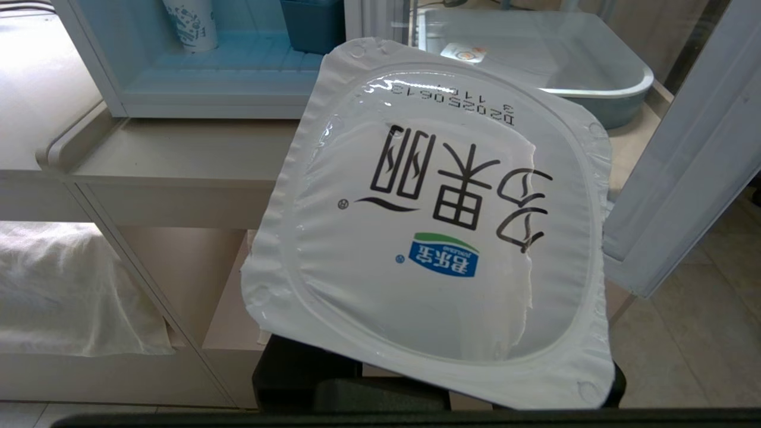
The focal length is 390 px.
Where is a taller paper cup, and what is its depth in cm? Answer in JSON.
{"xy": [188, 21], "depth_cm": 57.0}
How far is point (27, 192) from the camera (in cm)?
50.9
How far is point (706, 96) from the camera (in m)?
0.230
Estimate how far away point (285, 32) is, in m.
0.657
